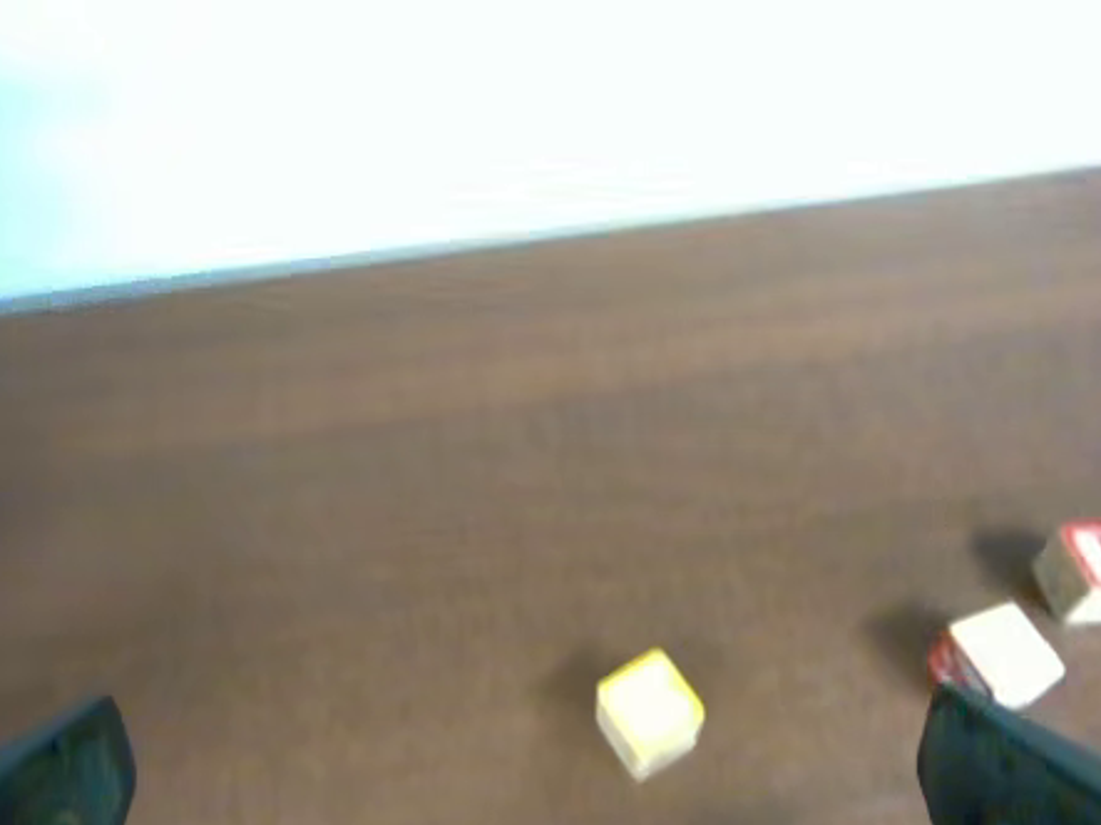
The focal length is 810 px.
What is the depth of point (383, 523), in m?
0.396
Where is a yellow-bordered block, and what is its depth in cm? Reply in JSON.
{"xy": [647, 704], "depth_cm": 29.9}
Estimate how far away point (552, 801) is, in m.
0.308
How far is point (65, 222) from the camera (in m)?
0.496
